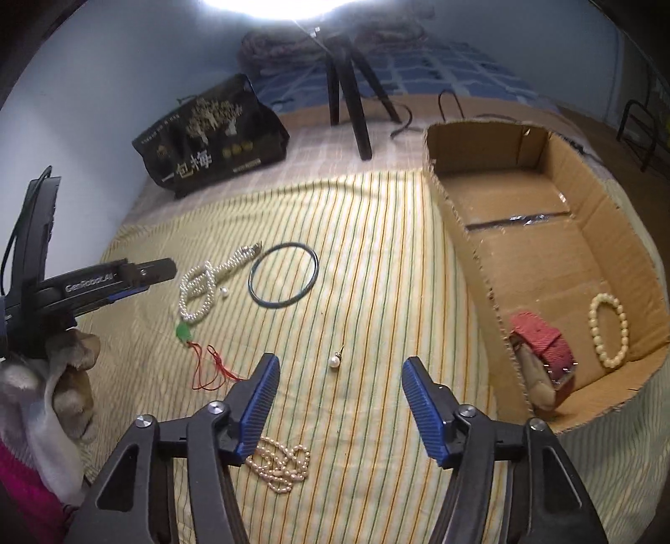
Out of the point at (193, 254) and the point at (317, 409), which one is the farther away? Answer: point at (193, 254)
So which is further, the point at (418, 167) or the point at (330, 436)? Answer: point at (418, 167)
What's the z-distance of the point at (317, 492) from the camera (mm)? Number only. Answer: 145
